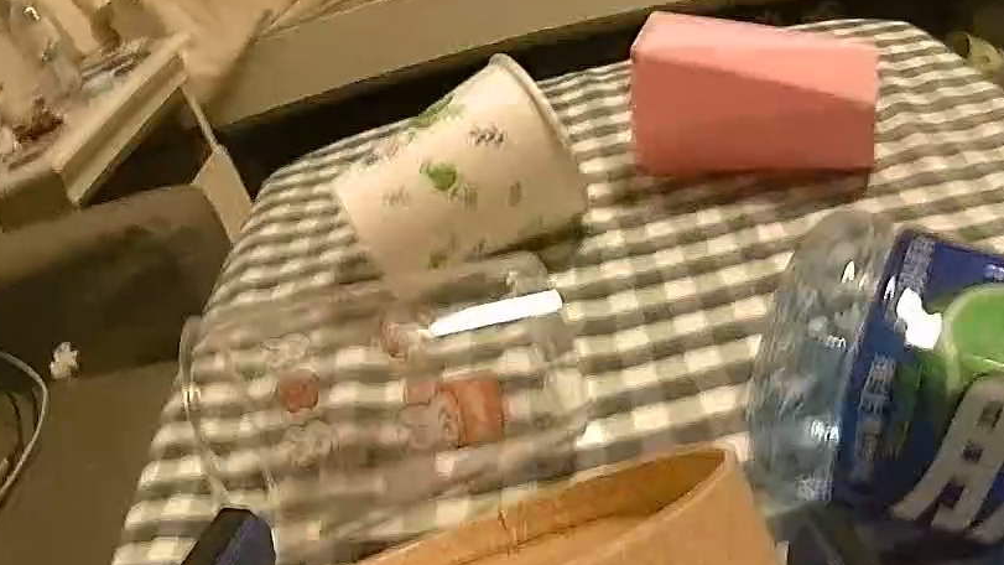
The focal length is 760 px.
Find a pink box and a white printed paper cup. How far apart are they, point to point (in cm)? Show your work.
Pink box: pixel (726, 98), depth ≈ 27.6 cm
White printed paper cup: pixel (478, 177), depth ≈ 26.3 cm
Gap in the image plane ≈ 9.9 cm
Depth gap = 27.6 - 26.3 = 1.3 cm
Distance = sqrt(gap in the image plane^2 + depth gap^2) = sqrt(9.9^2 + 1.3^2) = 10.0 cm
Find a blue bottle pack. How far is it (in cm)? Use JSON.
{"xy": [1000, 400], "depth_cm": 12.2}
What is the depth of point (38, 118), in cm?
95.4
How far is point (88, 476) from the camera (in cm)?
59.1
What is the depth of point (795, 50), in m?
0.268
